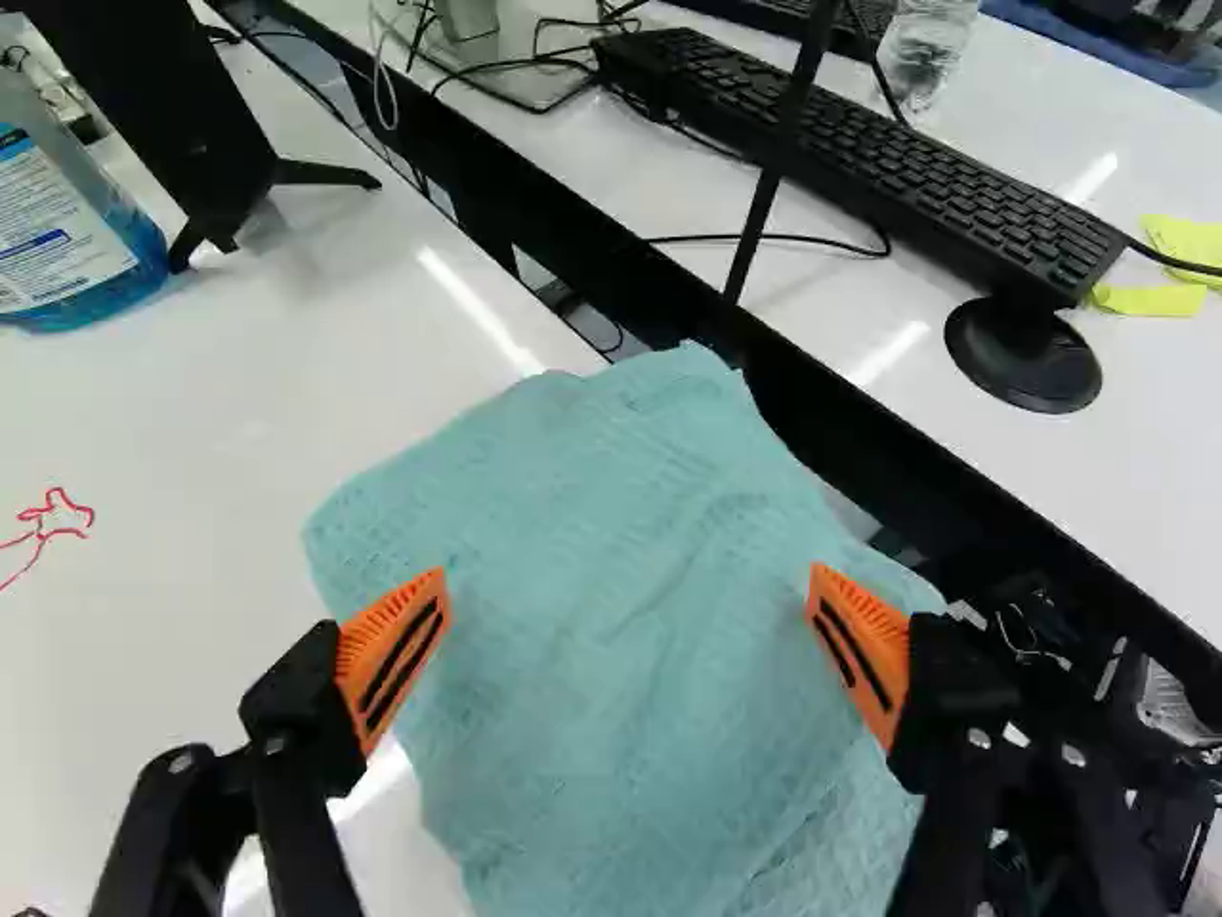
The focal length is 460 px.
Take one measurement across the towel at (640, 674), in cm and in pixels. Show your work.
True span ≈ 20.2 cm
Edges: (419, 775), (890, 561)
Apparent span = sqrt((890 - 419)^2 + (775 - 561)^2) = 517 px
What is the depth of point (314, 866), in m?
0.081
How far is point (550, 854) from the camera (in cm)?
14.9
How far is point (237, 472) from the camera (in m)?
0.236
